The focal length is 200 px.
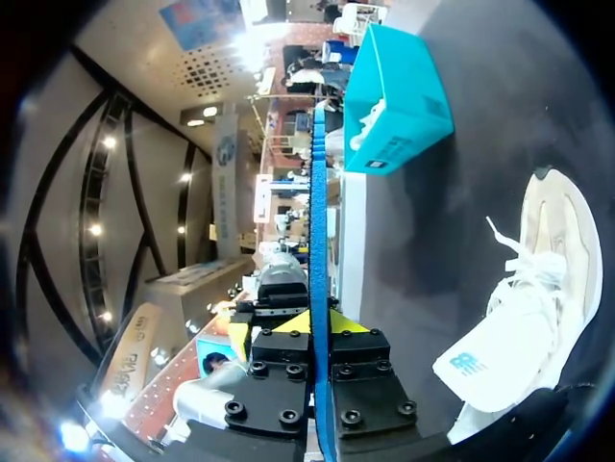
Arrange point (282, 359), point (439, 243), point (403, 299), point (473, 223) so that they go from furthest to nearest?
1. point (403, 299)
2. point (439, 243)
3. point (473, 223)
4. point (282, 359)

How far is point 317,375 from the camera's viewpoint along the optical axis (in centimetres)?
7.5

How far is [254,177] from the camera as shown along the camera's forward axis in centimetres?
650.2

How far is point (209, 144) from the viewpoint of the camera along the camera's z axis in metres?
6.00

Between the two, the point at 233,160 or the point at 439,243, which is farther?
the point at 233,160

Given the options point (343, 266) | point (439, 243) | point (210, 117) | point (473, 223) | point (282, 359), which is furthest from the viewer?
point (210, 117)

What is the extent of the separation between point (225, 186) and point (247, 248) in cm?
236.4

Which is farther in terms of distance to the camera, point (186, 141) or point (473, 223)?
point (186, 141)

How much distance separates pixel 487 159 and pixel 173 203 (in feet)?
24.54

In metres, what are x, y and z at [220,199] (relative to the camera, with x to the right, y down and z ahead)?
(-3.529, -1.296, 6.388)

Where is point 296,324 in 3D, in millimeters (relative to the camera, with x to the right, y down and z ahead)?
(-12, 42, 89)

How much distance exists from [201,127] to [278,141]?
113.52 inches

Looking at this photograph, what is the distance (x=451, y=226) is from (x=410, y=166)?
215 mm

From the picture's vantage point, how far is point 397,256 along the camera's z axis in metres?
0.54

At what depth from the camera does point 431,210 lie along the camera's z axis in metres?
0.37

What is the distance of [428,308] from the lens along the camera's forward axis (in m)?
0.36

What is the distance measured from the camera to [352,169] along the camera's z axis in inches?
22.74

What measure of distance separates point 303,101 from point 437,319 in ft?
21.41

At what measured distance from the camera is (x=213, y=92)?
4.37 m

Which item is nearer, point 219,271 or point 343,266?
point 343,266

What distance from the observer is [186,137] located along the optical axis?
547.2 centimetres

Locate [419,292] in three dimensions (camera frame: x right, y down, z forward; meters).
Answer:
(0.221, 0.125, 0.406)

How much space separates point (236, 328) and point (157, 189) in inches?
263.01
